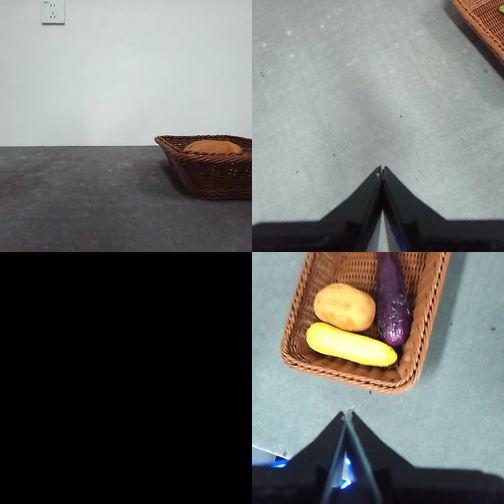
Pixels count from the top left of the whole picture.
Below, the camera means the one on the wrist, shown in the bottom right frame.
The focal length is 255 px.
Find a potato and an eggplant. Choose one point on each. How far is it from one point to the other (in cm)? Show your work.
Potato: at (344, 306), depth ≈ 32.9 cm
Eggplant: at (392, 294), depth ≈ 33.3 cm
Offset across the image ≈ 6.5 cm
Depth offset = 33.3 - 32.9 = 0.4 cm
Total distance = sqrt(offset across the image^2 + depth offset^2) = sqrt(6.5^2 + 0.4^2) = 6.5 cm
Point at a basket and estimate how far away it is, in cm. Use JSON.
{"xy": [334, 365], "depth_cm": 35.0}
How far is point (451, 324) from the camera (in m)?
0.362
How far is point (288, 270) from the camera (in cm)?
44.2
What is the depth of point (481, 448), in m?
0.328
